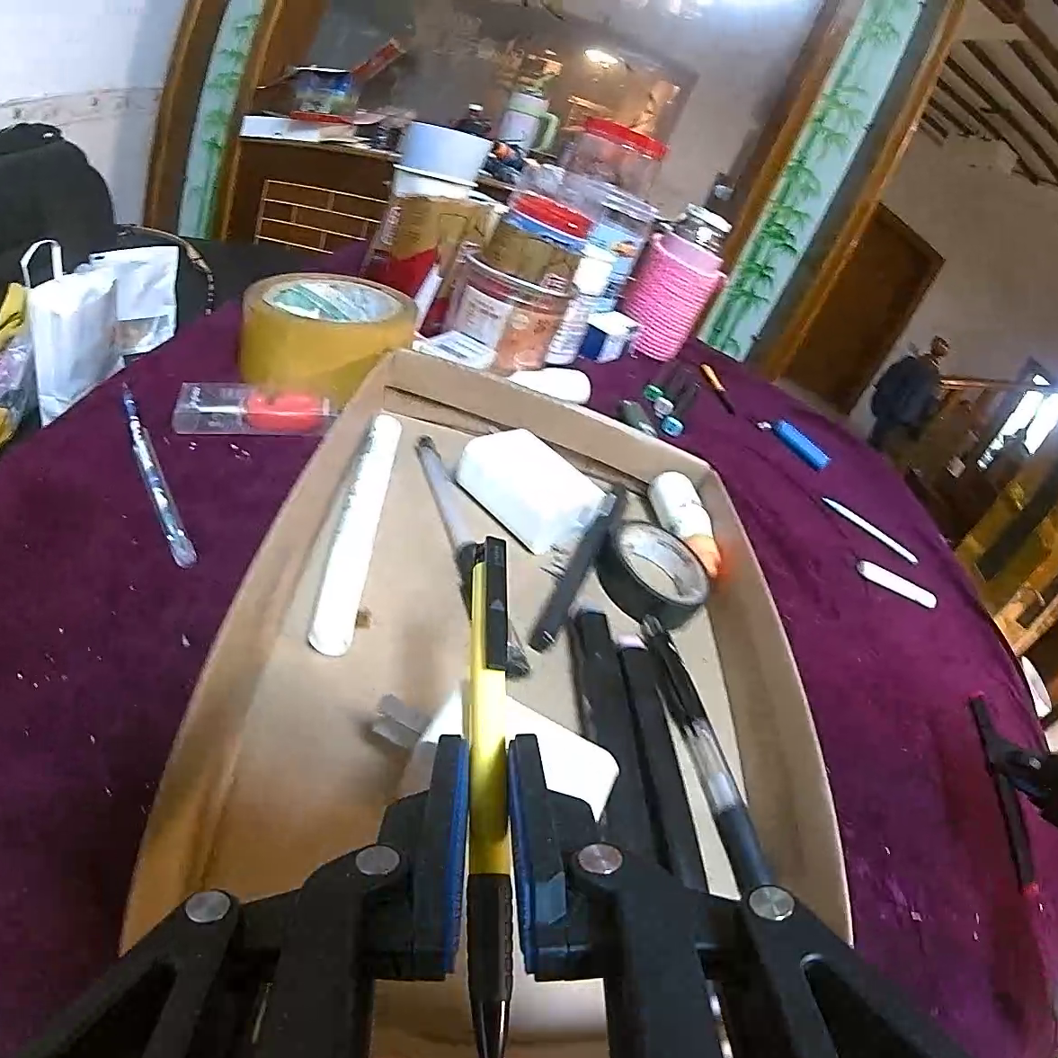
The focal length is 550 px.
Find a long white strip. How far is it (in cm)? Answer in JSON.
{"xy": [338, 602], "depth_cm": 19.2}
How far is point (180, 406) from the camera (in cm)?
23.6
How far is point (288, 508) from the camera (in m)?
0.18
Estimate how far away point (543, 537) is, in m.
0.25
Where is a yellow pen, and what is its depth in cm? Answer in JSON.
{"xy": [488, 878], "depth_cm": 9.8}
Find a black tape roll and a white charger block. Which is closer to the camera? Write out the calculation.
Black tape roll: pixel (627, 557), depth ≈ 27.0 cm
White charger block: pixel (543, 501), depth ≈ 24.4 cm
Depths: 24.4 < 27.0
Closer to the camera: white charger block
